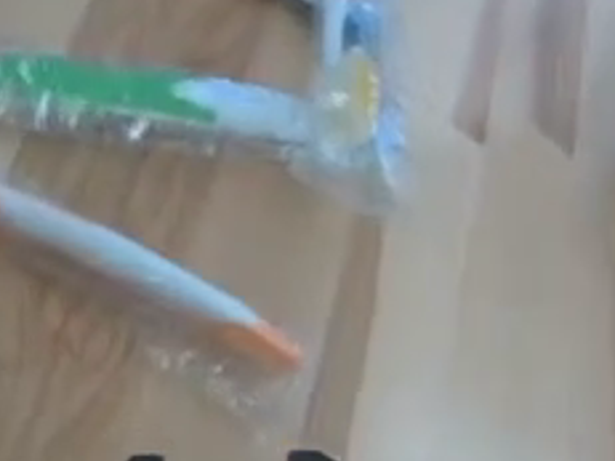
Of point (214, 219) and point (603, 126), which has the smaller depth? Return JSON. Answer: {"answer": "point (214, 219)"}
ok so point (227, 387) and point (195, 35), which one is further away from the camera in this shot
Return JSON. Answer: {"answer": "point (195, 35)"}
Please tell me the depth of point (118, 409) as seen from the camera. Give it in cm. Return JSON. Answer: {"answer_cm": 17.7}
Quick one: depth of point (118, 350), in cm? Return JSON. Answer: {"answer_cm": 18.2}
is the camera less than 11 cm away from point (355, 299)
Return JSON. Answer: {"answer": false}
Length of the straight line joining point (118, 409) and point (355, 299), in cm? Return JSON. Answer: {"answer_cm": 8.0}
